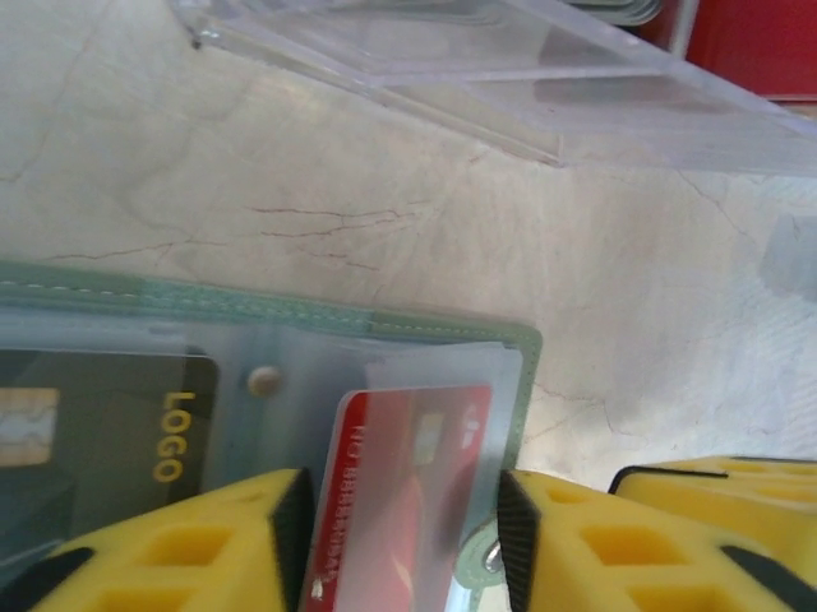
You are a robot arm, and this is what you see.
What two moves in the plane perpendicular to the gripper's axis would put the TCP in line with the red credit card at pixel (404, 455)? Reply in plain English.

About 0.0 cm to the left and 0.2 cm up.

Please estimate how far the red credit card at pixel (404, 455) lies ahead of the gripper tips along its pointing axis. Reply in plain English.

It's 0.9 cm.

